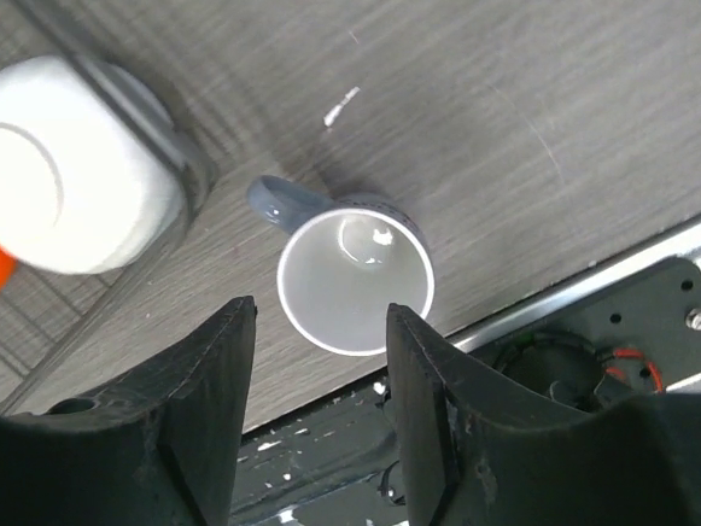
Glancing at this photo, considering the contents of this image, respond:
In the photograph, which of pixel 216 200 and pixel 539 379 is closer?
pixel 539 379

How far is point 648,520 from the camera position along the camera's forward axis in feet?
0.116

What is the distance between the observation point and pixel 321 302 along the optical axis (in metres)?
0.256

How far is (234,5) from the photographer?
0.277 m

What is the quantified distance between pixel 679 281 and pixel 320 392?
8.79 inches

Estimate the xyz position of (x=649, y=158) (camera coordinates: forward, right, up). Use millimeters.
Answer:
(283, 159, 56)

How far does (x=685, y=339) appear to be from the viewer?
304 mm

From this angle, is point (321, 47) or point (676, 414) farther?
point (321, 47)

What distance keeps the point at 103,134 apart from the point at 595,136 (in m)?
0.247

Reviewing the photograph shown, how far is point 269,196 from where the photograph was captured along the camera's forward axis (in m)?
0.241

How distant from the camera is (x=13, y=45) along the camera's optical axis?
11.59 inches

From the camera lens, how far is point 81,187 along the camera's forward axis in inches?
8.95

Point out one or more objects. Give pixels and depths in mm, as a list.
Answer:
- mug (356, 282): 290 mm

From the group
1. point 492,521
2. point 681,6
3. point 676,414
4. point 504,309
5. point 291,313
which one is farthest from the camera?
point 504,309

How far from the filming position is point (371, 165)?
0.298m

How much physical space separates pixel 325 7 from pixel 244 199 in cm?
11.6

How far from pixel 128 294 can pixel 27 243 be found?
10.6 cm

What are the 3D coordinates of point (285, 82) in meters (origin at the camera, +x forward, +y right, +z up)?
(0.288, -0.037, 0.101)
